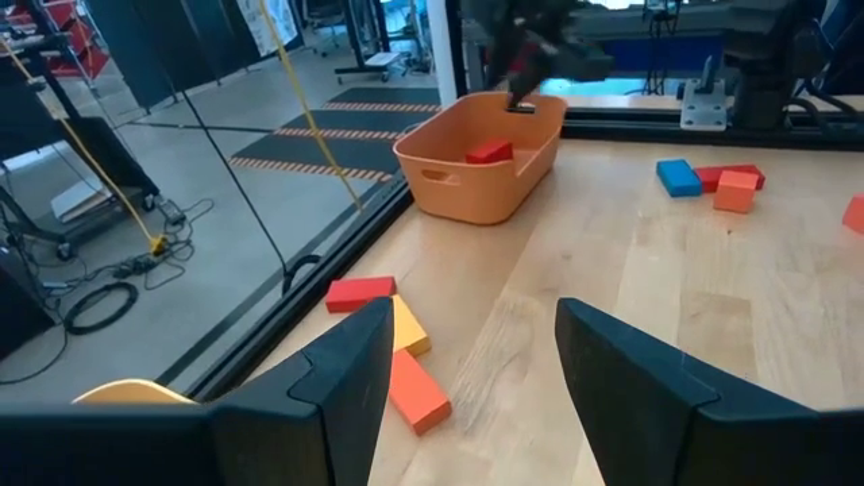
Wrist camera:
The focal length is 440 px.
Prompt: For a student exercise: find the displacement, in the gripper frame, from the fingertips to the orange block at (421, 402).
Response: Left by 20 millimeters; down by 141 millimeters; forward by 141 millimeters

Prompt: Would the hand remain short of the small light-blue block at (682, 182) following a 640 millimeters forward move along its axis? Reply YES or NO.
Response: NO

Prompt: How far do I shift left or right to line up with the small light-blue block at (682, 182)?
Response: Right by 248 millimeters

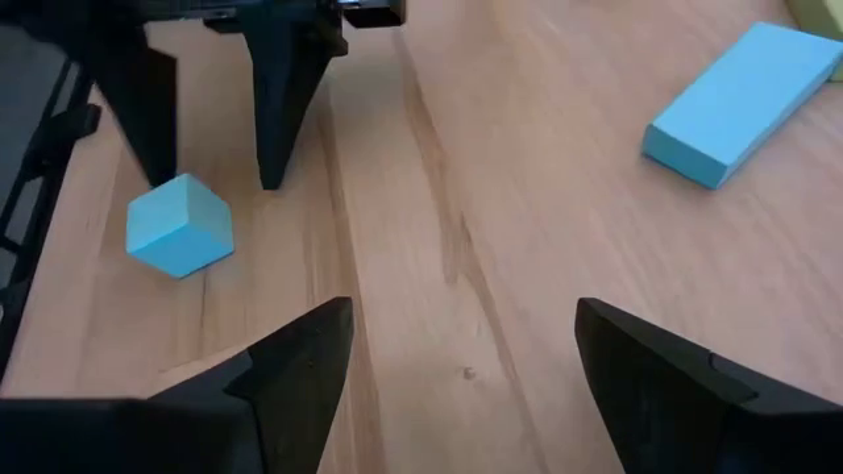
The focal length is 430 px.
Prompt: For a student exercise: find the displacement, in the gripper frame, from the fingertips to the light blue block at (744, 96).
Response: Right by 97 millimeters; up by 50 millimeters; forward by 54 millimeters

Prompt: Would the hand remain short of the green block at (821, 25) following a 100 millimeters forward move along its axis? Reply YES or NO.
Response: NO

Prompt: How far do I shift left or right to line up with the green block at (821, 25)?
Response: Right by 131 millimeters

